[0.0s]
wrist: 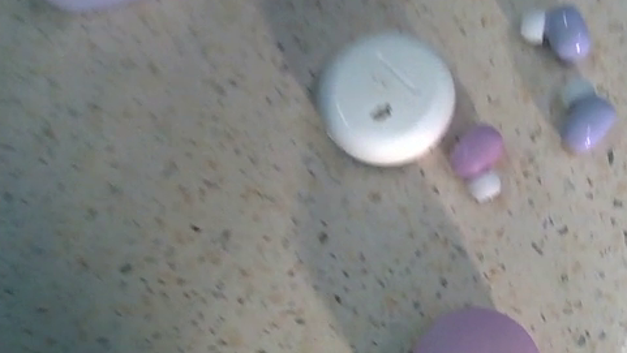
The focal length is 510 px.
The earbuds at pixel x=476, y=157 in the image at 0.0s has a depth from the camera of 178 mm.
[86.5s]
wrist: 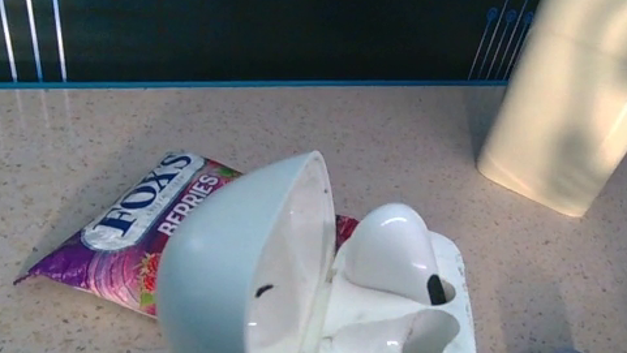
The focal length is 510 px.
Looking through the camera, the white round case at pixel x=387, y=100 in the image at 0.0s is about 175 mm away.
